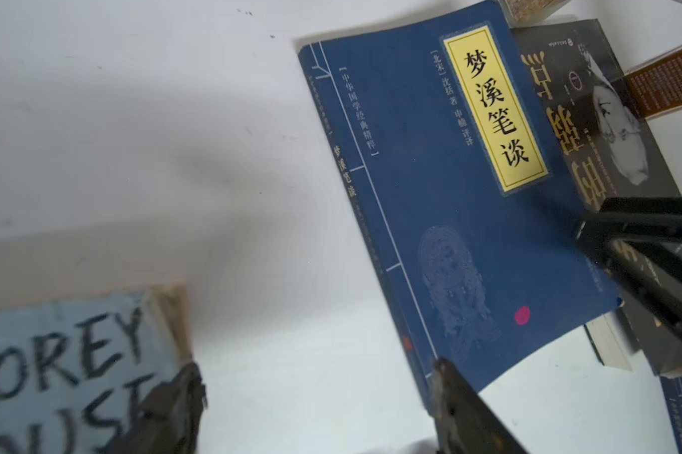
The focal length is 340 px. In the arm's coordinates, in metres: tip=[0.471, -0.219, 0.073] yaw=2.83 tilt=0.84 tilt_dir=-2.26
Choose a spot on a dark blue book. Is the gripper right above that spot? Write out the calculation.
Dark blue book: pixel (677, 389)
Going straight down, the gripper lands at: (262, 347)
Offset right in the image ≈ 0.279 m
Offset up in the image ≈ -0.036 m
Image right, in the arm's axes = (cos(yaw), sin(yaw)) = (cos(2.83), sin(2.83)) = (-0.952, 0.307)
Image up, in the arm's axes = (-sin(yaw), cos(yaw)) = (-0.307, -0.952)
Move = offset right × image right + offset up × image up = 0.279 × (-0.952, 0.307) + (-0.036) × (-0.307, -0.952) = (-0.255, 0.120) m
Target = tip + move = (0.471, -0.219) + (-0.255, 0.120) = (0.216, -0.099) m
Length of the move = √((-0.255)² + 0.120²) = 0.282 m
Lined up (within 0.02 m)? 0.282 ≥ 0.02, so no
